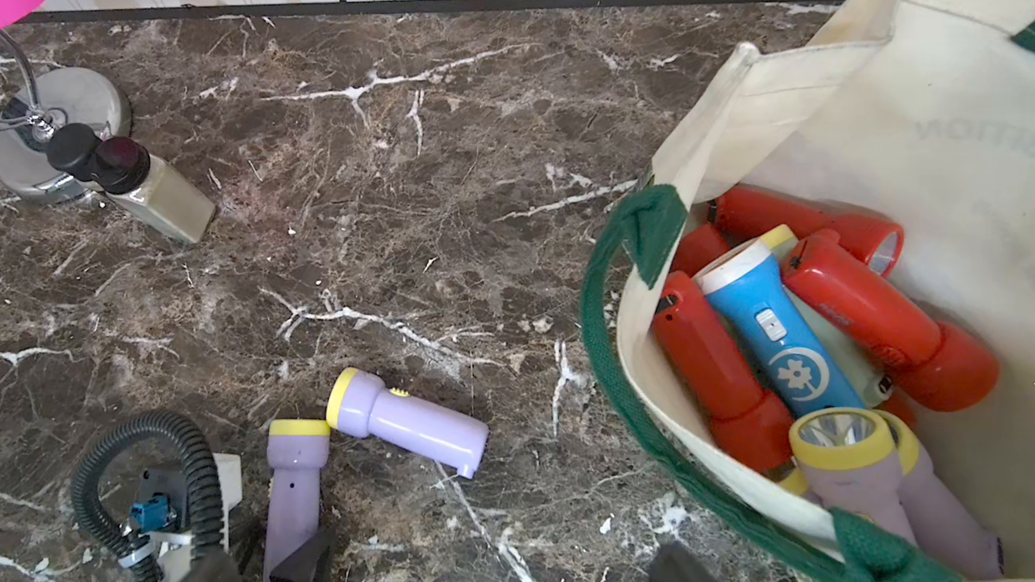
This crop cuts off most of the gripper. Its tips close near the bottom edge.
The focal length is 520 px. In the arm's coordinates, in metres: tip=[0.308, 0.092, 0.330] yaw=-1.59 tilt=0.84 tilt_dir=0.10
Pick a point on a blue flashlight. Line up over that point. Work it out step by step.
Blue flashlight: pixel (743, 289)
Spot straight below the gripper: (500, 517)
Gap right in the image: about 0.155 m
Gap up in the image: about 0.126 m
Image right, in the arm's axes = (cos(yaw), sin(yaw)) = (cos(-1.59), sin(-1.59)) = (-0.019, -1.000)
Image up, in the arm's axes = (-sin(yaw), cos(yaw)) = (1.000, -0.019)
Move = gap right * image right + gap up * image up = 0.155 * (-0.019, -1.000) + 0.126 * (1.000, -0.019) = (0.123, -0.157) m
New position = tip + move = (0.308, 0.092) + (0.123, -0.157) = (0.431, -0.065) m
Length of the move = sqrt(0.123^2 + (-0.157)^2) = 0.199 m
Lined up before moving (within 0.02 m)? 0.199 >= 0.02, so no
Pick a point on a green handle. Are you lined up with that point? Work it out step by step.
Green handle: pixel (888, 573)
Spot straight below the gripper: (500, 517)
Gap right in the image: about 0.135 m
Gap up in the image: about -0.007 m
Image right, in the arm's axes = (cos(yaw), sin(yaw)) = (cos(-1.59), sin(-1.59)) = (-0.019, -1.000)
Image up, in the arm's axes = (-sin(yaw), cos(yaw)) = (1.000, -0.019)
Move = gap right * image right + gap up * image up = 0.135 * (-0.019, -1.000) + (-0.007) * (1.000, -0.019) = (-0.010, -0.135) m
New position = tip + move = (0.308, 0.092) + (-0.010, -0.135) = (0.298, -0.043) m
Length of the move = sqrt((-0.010)^2 + (-0.135)^2) = 0.135 m
Lined up (within 0.02 m)? 0.135 >= 0.02, so no
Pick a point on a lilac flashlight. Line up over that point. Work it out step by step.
Lilac flashlight: pixel (370, 408)
Spot straight below the gripper: (500, 517)
Gap right in the image: about -0.093 m
Gap up in the image: about 0.069 m
Image right, in the arm's axes = (cos(yaw), sin(yaw)) = (cos(-1.59), sin(-1.59)) = (-0.019, -1.000)
Image up, in the arm's axes = (-sin(yaw), cos(yaw)) = (1.000, -0.019)
Move = gap right * image right + gap up * image up = -0.093 * (-0.019, -1.000) + 0.069 * (1.000, -0.019) = (0.071, 0.092) m
New position = tip + move = (0.308, 0.092) + (0.071, 0.092) = (0.379, 0.184) m
Length of the move = sqrt(0.071^2 + 0.092^2) = 0.116 m
Lined up before moving (within 0.02 m)? 0.116 >= 0.02, so no
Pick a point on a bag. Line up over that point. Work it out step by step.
Bag: pixel (981, 105)
Spot straight below the gripper: (500, 517)
Gap right in the image: about 0.263 m
Gap up in the image: about 0.196 m
Image right, in the arm's axes = (cos(yaw), sin(yaw)) = (cos(-1.59), sin(-1.59)) = (-0.019, -1.000)
Image up, in the arm's axes = (-sin(yaw), cos(yaw)) = (1.000, -0.019)
Move = gap right * image right + gap up * image up = 0.263 * (-0.019, -1.000) + 0.196 * (1.000, -0.019) = (0.191, -0.267) m
New position = tip + move = (0.308, 0.092) + (0.191, -0.267) = (0.499, -0.175) m
Length of the move = sqrt(0.191^2 + (-0.267)^2) = 0.328 m
Lined up before moving (within 0.02 m)? 0.328 >= 0.02, so no
